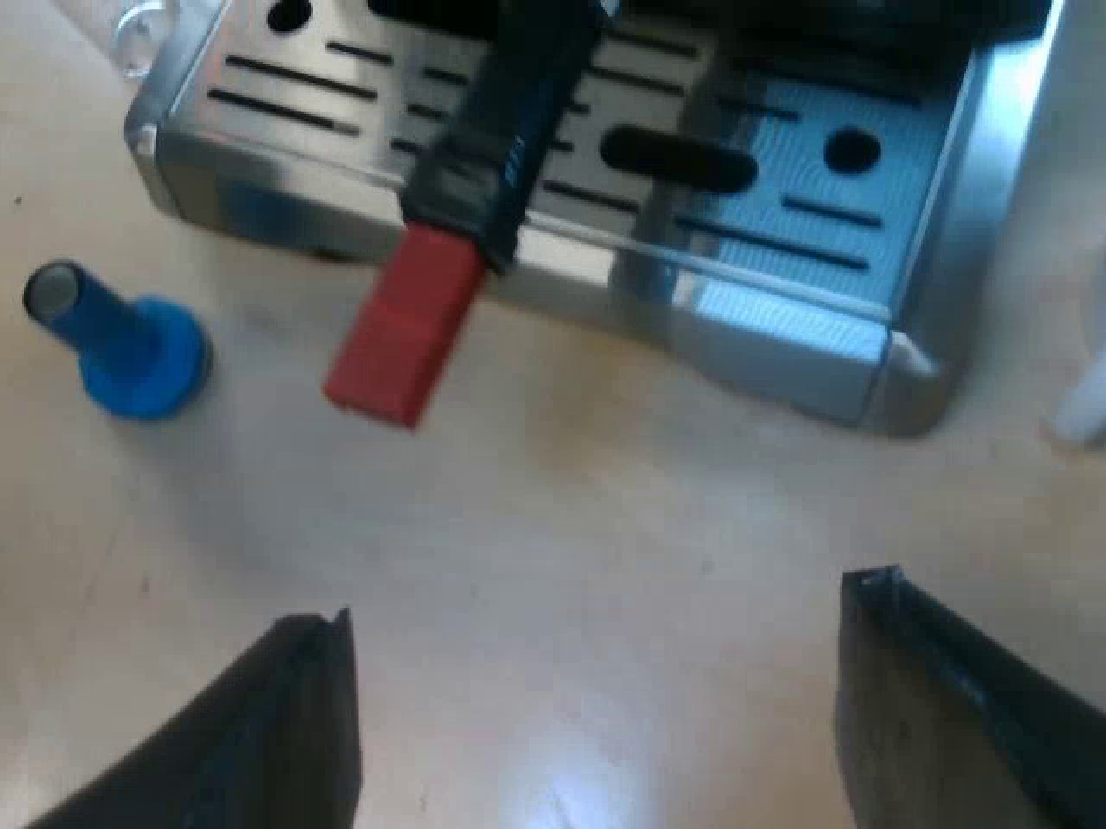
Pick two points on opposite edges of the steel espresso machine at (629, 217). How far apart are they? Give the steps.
Physical span ≈ 31.5 cm
Edges: (182, 217), (1003, 217)
Apparent span = 1003 − 182 = 821 px
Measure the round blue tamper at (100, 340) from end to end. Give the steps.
Physical span ≈ 7.1 cm
Edges: (27, 310), (203, 382)
Apparent span = √((203 − 27)² + (382 − 310)²) = 190 px
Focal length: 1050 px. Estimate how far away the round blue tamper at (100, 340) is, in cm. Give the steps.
Depth = focal length × physical span / apparent span = 1050 × 7.1 / 190 = 39.2 cm
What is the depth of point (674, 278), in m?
0.360
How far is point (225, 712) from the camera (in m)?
0.092
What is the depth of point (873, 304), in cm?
34.3
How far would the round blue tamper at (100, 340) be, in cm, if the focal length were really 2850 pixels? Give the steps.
Depth = focal length × physical span / apparent span = 2850 × 7.1 / 190 = 106.5 cm
